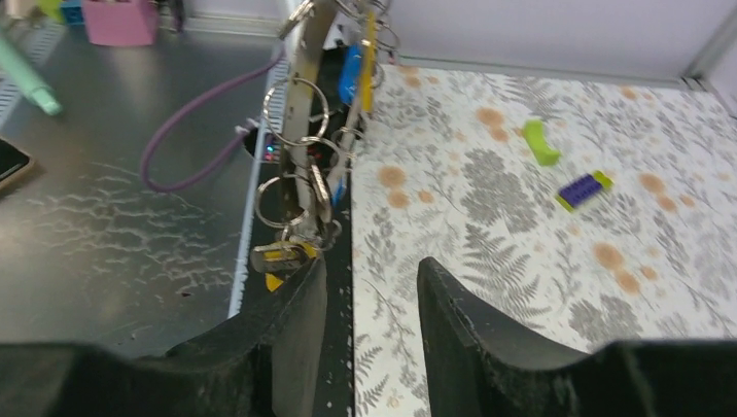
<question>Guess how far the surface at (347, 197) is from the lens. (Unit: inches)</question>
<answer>23.2 in</answer>
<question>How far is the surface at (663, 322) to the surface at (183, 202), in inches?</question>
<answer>23.8 in</answer>
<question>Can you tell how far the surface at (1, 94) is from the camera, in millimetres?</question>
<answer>629 mm</answer>
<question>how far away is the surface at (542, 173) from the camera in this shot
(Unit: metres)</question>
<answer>0.658 m</answer>
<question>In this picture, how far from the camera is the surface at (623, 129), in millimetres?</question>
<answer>746 mm</answer>
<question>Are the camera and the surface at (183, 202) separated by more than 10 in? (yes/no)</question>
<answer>Yes</answer>
